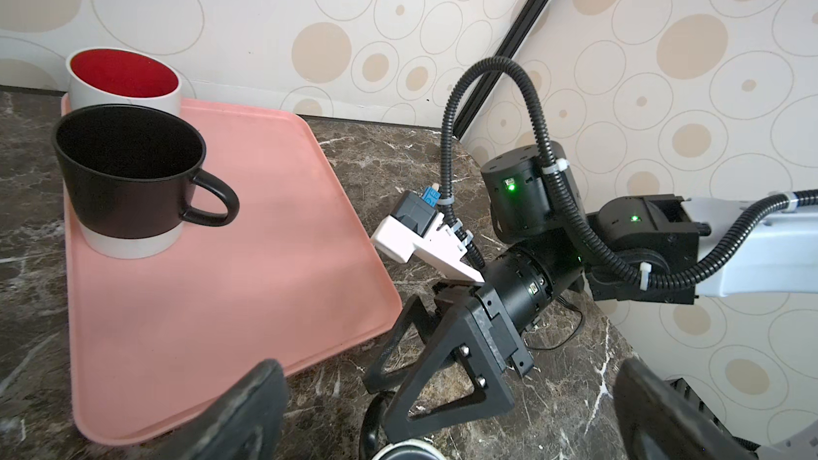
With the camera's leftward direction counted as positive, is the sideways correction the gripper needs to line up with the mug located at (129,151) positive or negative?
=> positive
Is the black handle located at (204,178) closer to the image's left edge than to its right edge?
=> yes
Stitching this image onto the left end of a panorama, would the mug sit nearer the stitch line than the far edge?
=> no
